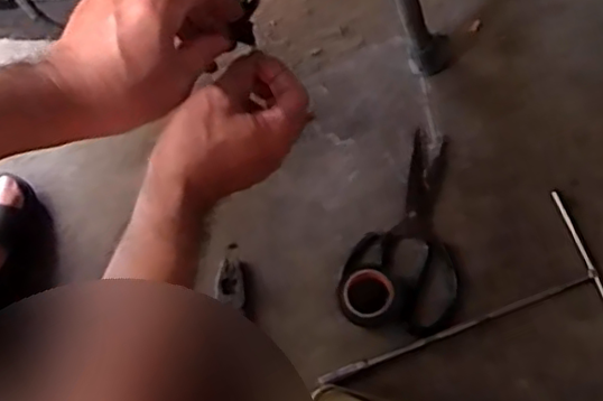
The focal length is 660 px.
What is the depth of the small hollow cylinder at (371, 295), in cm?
66.5
